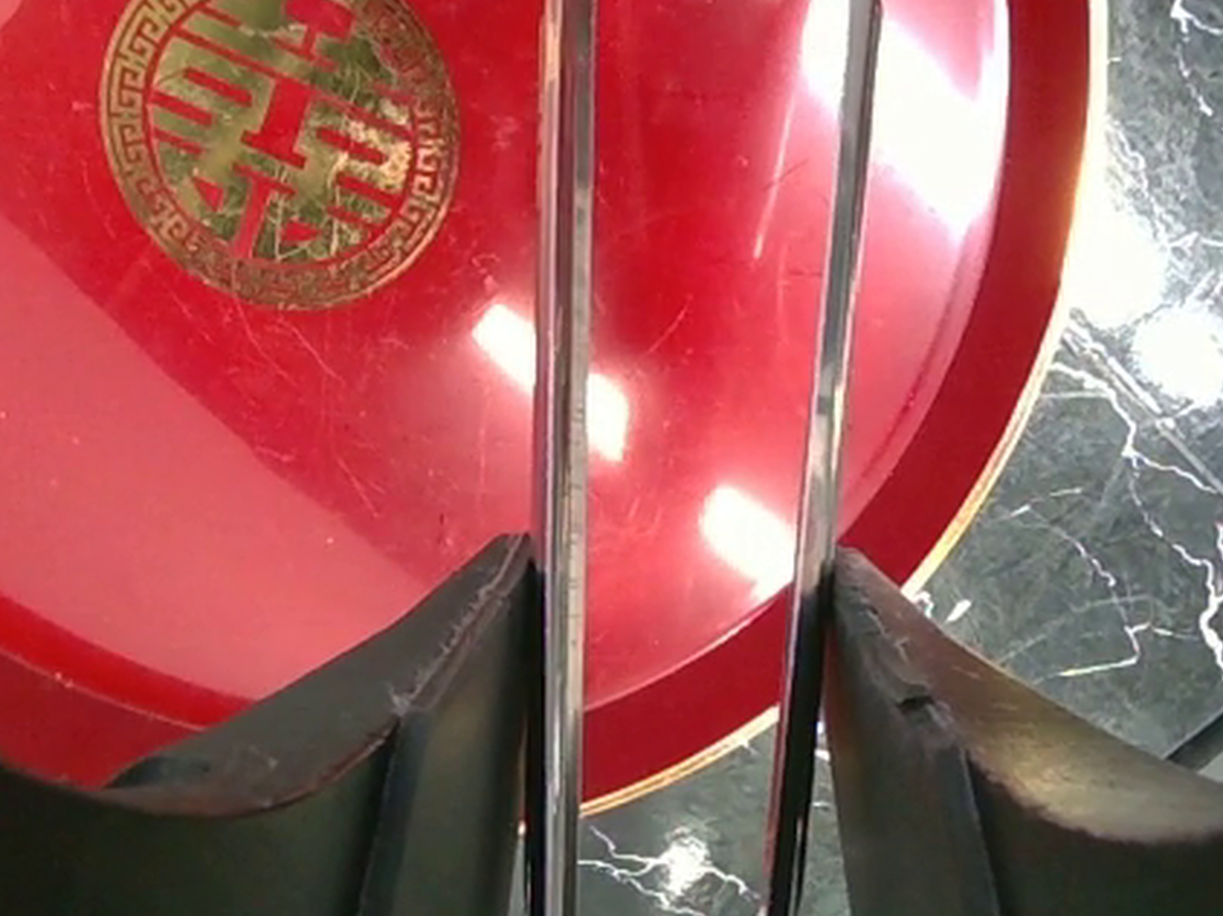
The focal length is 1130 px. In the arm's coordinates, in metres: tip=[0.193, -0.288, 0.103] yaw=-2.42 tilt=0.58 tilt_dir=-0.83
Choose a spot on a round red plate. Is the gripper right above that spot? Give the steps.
Round red plate: at (149, 268)
Spot straight below the gripper: (692, 401)
Gap right in the picture ≈ -0.111 m
Gap up in the picture ≈ 0.026 m
Picture right, in the arm's axes = (cos(yaw), sin(yaw)) = (cos(-2.42), sin(-2.42)) = (-0.751, -0.661)
Picture up, in the arm's axes = (-sin(yaw), cos(yaw)) = (0.661, -0.751)
Move = gap right · picture right + gap up · picture up = -0.111 · (-0.751, -0.661) + 0.026 · (0.661, -0.751) = (0.101, 0.054) m
New position = tip + move = (0.193, -0.288) + (0.101, 0.054) = (0.294, -0.234) m
Distance to move = √(0.101² + 0.054²) = 0.115 m
Lined up (within 0.02 m)? 0.115 ≥ 0.02, so no
